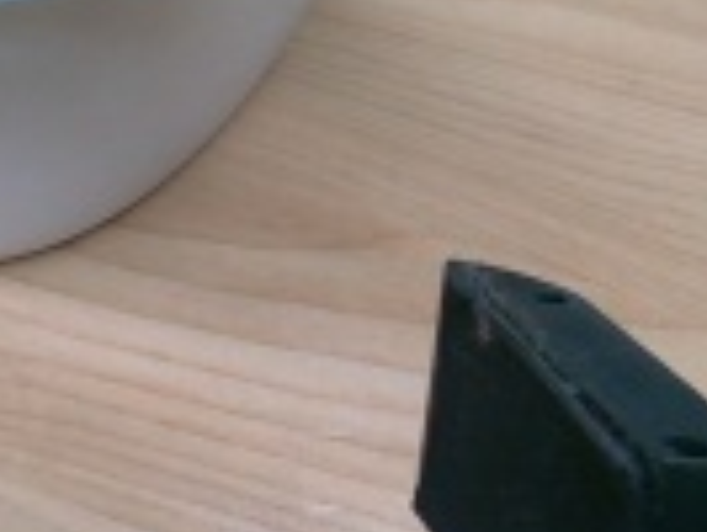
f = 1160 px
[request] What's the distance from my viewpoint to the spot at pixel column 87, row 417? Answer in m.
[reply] It's about 0.181 m away.
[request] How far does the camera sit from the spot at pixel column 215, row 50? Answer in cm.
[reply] Around 20.7 cm.
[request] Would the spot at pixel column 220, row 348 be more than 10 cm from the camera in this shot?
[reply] Yes
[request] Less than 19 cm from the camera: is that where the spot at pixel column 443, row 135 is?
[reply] No
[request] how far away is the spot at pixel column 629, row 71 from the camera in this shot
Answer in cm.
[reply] 28.4 cm from the camera.
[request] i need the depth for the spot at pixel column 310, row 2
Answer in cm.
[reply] Roughly 28.1 cm from the viewpoint.
